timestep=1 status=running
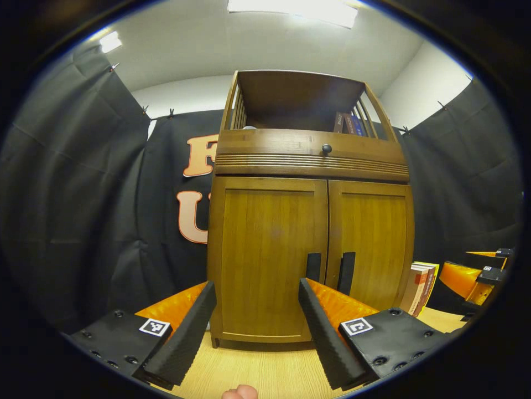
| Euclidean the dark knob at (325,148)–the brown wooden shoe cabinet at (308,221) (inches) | 8.4 |
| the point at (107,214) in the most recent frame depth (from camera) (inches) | 23.4 |
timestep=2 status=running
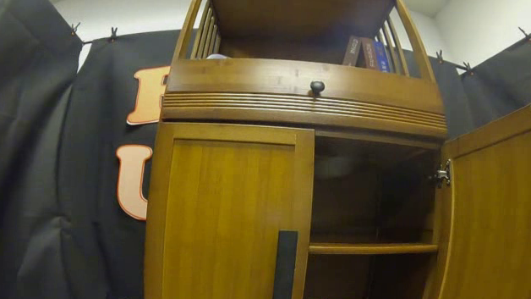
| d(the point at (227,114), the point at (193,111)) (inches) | 2.5 |
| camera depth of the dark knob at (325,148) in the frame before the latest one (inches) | 16.5 |
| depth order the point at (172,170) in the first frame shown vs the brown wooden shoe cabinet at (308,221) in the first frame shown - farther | point at (172,170) in the first frame shown |
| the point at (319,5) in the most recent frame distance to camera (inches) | 30.7 |
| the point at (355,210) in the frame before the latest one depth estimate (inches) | 16.2 |
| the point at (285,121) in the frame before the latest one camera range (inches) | 35.2 |
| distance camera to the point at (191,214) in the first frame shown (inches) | 35.8 |
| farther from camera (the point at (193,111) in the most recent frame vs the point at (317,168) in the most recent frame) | point at (317,168) in the most recent frame |
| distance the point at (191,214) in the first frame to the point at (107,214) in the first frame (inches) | 18.8 |
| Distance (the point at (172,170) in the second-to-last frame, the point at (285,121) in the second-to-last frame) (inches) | 29.2 |
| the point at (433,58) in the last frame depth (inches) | 46.9 |
